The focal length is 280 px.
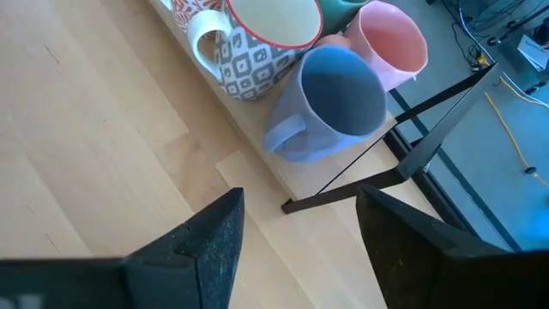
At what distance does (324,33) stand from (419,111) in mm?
161

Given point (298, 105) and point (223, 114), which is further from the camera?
point (223, 114)

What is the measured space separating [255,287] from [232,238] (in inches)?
9.26

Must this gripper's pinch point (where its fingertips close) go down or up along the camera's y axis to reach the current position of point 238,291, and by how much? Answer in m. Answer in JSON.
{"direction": "down", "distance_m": 0.120}

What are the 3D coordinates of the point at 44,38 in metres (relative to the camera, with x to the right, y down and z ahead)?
(-0.245, -0.124, 0.294)

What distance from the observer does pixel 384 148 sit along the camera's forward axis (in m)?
0.42

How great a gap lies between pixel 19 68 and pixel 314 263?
0.37 meters

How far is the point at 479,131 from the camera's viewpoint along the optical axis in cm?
181.5

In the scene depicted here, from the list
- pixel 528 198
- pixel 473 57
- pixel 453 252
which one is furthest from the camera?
pixel 473 57

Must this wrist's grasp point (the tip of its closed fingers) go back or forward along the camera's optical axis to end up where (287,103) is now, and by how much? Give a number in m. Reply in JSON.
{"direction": "forward", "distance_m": 0.133}

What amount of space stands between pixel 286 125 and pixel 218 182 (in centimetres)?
12.5

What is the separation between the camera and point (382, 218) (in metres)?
0.09

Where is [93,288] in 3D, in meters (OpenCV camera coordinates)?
(-0.024, 0.018, 0.037)

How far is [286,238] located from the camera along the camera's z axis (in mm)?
322

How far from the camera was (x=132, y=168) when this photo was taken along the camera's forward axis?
0.28 metres

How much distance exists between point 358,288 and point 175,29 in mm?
369

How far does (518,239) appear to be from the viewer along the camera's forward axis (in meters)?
1.61

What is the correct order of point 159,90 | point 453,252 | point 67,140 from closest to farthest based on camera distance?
point 453,252
point 67,140
point 159,90

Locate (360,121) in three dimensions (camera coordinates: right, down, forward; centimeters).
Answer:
(7.8, -3.2, 26.0)

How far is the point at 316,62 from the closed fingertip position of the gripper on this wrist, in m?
0.17

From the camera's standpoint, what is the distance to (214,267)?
70mm

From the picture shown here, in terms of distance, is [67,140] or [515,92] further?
[515,92]

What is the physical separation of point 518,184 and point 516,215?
229 mm

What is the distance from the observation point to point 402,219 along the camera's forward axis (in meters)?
0.08

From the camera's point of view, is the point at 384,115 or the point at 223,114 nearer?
the point at 384,115

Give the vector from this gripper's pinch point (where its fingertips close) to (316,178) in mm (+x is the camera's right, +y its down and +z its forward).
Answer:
(35, 7, 201)

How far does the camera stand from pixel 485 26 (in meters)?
2.18
